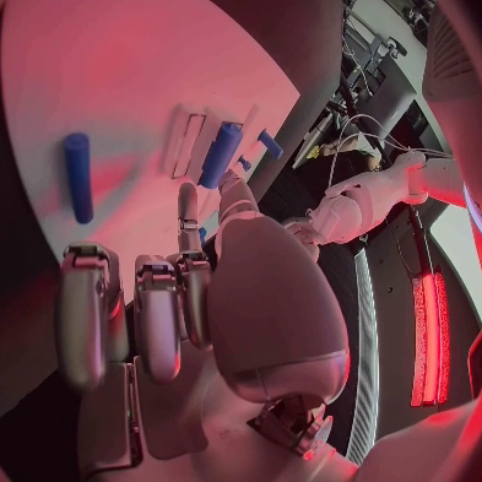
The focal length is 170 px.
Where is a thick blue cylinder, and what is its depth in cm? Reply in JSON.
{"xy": [216, 162], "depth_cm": 15.4}
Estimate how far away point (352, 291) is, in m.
1.943
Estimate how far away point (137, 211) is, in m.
0.156
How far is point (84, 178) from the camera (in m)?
0.072
